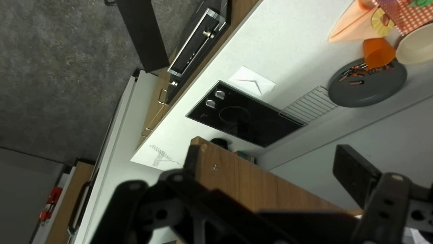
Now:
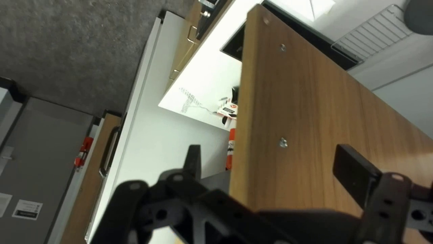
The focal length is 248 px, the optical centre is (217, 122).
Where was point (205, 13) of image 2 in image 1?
[173, 82]
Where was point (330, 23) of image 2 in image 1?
[274, 97]
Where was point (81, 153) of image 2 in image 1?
[48, 205]
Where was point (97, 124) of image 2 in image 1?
[68, 172]
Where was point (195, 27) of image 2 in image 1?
[165, 91]
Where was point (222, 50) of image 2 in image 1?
[187, 116]
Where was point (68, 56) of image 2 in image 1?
[41, 108]
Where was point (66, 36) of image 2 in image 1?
[41, 90]
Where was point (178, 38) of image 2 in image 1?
[151, 95]
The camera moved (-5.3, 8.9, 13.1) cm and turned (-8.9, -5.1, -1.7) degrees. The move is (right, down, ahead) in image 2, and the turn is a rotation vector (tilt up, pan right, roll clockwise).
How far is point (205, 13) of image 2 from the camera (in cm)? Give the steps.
Match in image 1: (173, 82)
Lens distortion: small
Corrected for the turn = (173, 82) rotated by (8.9, 5.1, 1.7) degrees = (196, 41)
Shift in y = 41 - 13 = 28 px
Pixels from centre = 41 - 122 = -81 px
Depth = (focal length * move down - pixels from centre * move ahead) / shift = (248 * 8.9 - (-81) * 13.1) / 28 = (2207.2 - (-1061.1)) / 28 = 3268.3 / 28 = 116.7 cm
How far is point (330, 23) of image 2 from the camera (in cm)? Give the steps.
Match in image 1: (274, 97)
Lens distortion: small
Corrected for the turn = (274, 97) rotated by (8.9, 5.1, 1.7) degrees = (301, 58)
Shift in y = 58 - 23 = 35 px
Pixels from centre = 58 - 122 = -64 px
Depth = (focal length * move down - pixels from centre * move ahead) / shift = (248 * 8.9 - (-64) * 13.1) / 35 = (2207.2 - (-838.4)) / 35 = 3045.6 / 35 = 87.0 cm
